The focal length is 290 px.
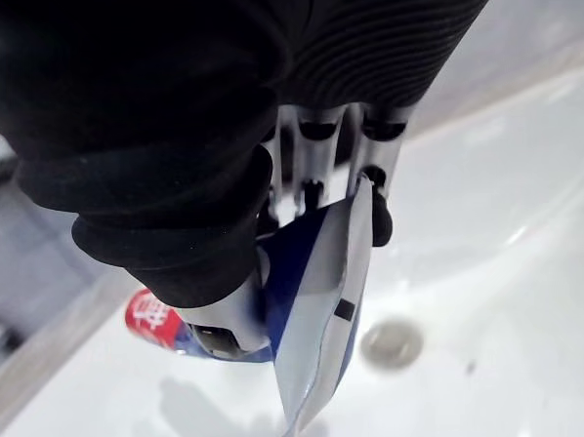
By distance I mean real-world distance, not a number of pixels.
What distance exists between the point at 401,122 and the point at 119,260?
3.89 inches

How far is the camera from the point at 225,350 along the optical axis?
11.5cm

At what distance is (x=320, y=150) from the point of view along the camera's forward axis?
0.139 meters

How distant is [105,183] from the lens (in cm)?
5.8

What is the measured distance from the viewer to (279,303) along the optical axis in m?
0.091

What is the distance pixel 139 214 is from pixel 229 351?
7.2 cm

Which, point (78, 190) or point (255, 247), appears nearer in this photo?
point (78, 190)

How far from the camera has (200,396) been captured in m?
0.235

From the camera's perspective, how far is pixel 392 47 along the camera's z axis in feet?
0.212

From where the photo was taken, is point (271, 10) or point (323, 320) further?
point (323, 320)

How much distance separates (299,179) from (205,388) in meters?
0.203

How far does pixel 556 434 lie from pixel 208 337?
15.5 cm

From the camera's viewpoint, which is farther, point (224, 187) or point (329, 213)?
point (329, 213)

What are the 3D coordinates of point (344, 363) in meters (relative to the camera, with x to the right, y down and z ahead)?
(0.016, 0.046, 0.091)

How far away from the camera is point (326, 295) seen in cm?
8.3

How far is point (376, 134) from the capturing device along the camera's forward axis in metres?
0.120

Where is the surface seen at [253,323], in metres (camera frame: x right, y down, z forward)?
(-0.015, 0.040, 0.110)
